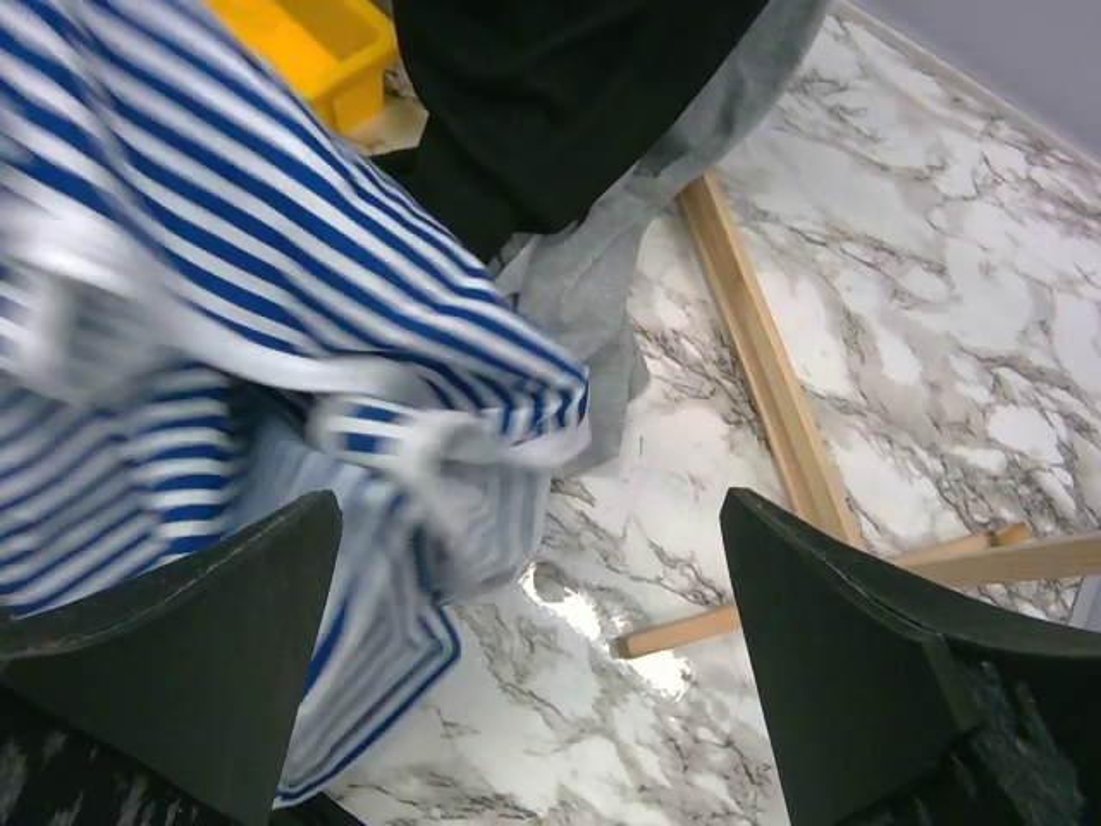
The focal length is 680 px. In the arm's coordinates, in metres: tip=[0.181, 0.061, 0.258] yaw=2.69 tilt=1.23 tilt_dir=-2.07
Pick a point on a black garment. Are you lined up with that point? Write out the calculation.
Black garment: at (547, 95)
Where the gripper would land, going straight down: (482, 605)
Offset right in the image ≈ 0.021 m
Offset up in the image ≈ 0.245 m
Image right, in the arm's axes = (cos(yaw), sin(yaw)) = (cos(2.69), sin(2.69)) = (-0.900, 0.436)
Image up, in the arm's axes = (-sin(yaw), cos(yaw)) = (-0.436, -0.900)
Move = offset right × image right + offset up × image up = 0.021 × (-0.900, 0.436) + 0.245 × (-0.436, -0.900) = (-0.126, -0.211) m
Target = tip + move = (0.181, 0.061) + (-0.126, -0.211) = (0.055, -0.150) m
Length of the move = √((-0.126)² + (-0.211)²) = 0.246 m
Lined up (within 0.02 m)? 0.246 ≥ 0.02, so no
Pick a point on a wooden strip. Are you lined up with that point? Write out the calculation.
Wooden strip: at (809, 474)
Where the gripper would land, going straight down: (482, 605)
Offset right in the image ≈ 0.186 m
Offset up in the image ≈ 0.072 m
Image right, in the arm's axes = (cos(yaw), sin(yaw)) = (cos(2.69), sin(2.69)) = (-0.900, 0.436)
Image up, in the arm's axes = (-sin(yaw), cos(yaw)) = (-0.436, -0.900)
Move = offset right × image right + offset up × image up = 0.186 × (-0.900, 0.436) + 0.072 × (-0.436, -0.900) = (-0.199, 0.016) m
Target = tip + move = (0.181, 0.061) + (-0.199, 0.016) = (-0.018, 0.077) m
Length of the move = √((-0.199)² + 0.016²) = 0.200 m
Lined up (within 0.02 m)? 0.200 ≥ 0.02, so no
